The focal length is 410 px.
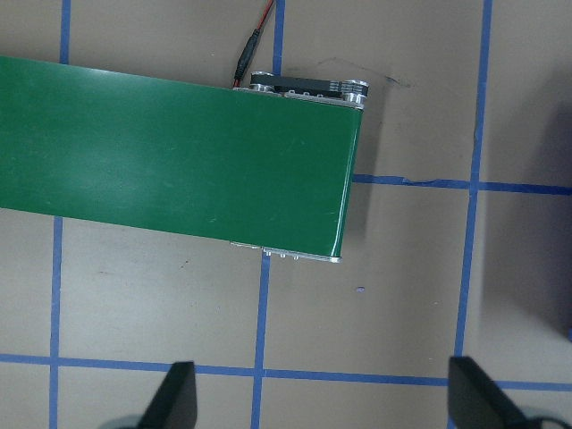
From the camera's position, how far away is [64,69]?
411mm

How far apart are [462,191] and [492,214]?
0.05 metres

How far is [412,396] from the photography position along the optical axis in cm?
51.4

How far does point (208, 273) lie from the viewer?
0.50 metres

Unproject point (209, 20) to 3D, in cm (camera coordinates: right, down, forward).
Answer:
(-9.4, -22.1, 47.6)

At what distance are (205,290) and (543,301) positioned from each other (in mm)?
416

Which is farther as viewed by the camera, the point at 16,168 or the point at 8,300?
the point at 8,300

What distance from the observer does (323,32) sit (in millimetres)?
480

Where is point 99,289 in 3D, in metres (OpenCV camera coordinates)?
(-0.231, 0.093, 0.496)

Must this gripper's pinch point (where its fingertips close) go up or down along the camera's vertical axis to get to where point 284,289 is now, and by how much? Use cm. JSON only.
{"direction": "down", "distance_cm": 3.4}

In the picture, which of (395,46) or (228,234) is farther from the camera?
(395,46)

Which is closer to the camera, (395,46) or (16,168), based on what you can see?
(16,168)

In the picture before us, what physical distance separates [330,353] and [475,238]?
0.741 feet

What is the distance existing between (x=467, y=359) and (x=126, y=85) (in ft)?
1.29

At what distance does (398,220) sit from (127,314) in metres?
0.35

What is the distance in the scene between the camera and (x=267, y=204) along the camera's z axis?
420 millimetres

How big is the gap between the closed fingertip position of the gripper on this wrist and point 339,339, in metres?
0.36

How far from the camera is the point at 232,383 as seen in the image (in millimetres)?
509

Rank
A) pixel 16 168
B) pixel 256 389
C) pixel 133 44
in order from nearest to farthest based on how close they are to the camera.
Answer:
1. pixel 16 168
2. pixel 133 44
3. pixel 256 389

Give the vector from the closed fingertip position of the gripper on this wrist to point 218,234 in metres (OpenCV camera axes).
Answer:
(-0.085, -0.037, 0.261)

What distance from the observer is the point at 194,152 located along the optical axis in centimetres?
41.6

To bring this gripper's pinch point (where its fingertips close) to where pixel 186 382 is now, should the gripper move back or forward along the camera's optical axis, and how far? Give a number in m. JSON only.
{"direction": "back", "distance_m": 0.027}

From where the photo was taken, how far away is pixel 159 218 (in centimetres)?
41.9

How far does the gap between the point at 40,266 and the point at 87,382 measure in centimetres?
15.2

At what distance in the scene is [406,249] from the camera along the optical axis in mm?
501

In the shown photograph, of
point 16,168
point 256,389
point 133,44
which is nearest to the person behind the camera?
point 16,168

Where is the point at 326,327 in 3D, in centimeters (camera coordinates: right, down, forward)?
(4.3, 14.2, 50.5)
